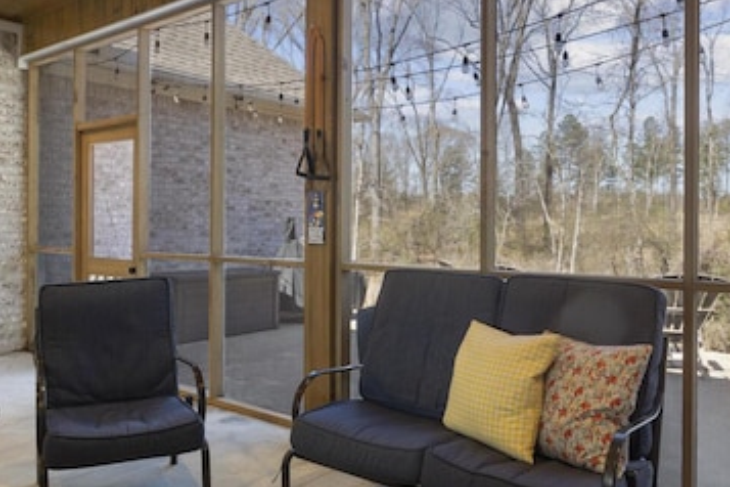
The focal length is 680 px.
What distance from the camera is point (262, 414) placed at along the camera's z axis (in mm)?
4212

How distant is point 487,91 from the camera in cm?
334

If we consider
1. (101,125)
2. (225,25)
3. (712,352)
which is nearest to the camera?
(712,352)

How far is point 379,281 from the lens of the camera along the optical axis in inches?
147

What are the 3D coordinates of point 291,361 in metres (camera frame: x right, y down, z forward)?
(-0.48, 0.76, 4.31)

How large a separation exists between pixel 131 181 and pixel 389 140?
2.34 m

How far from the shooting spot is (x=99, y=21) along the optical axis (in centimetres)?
521

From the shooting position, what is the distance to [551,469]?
2.25 meters

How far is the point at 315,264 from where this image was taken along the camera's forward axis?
386 centimetres

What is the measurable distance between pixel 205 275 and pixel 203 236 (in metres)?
0.27

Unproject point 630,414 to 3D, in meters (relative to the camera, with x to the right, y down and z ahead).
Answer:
(0.89, 0.58, 2.33)

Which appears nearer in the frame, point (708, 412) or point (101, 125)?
point (708, 412)

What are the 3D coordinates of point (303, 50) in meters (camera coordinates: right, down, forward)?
(-0.37, -1.14, 4.00)

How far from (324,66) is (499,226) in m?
1.36

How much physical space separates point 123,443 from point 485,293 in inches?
63.7

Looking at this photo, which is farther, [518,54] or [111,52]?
[111,52]

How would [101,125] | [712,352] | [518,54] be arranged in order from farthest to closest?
[101,125], [518,54], [712,352]

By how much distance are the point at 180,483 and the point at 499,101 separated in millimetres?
2397

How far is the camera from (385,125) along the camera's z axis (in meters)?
3.80

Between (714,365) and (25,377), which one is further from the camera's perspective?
(25,377)

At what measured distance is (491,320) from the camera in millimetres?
2899

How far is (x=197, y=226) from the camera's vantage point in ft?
15.5

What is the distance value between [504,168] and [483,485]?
1.63 m
